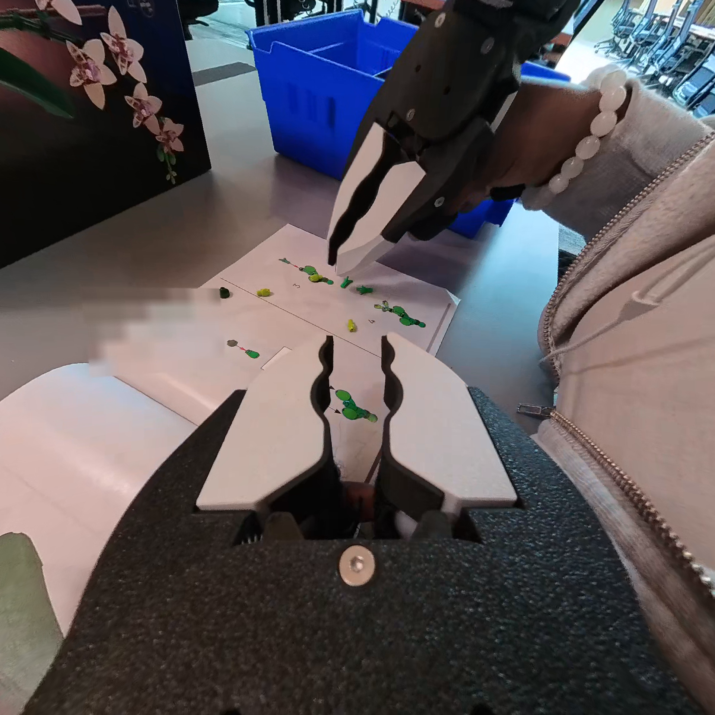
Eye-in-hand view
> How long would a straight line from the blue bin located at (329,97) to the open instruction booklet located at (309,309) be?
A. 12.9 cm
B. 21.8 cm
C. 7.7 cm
B
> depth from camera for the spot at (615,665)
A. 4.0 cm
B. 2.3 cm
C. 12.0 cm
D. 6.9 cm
A
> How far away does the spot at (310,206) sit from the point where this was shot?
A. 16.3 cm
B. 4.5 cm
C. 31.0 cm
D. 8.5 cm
C
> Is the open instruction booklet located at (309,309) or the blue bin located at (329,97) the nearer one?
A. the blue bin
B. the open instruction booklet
B
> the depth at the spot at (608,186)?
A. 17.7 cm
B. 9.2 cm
A
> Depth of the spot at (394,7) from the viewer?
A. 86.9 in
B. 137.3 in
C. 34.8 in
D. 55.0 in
B
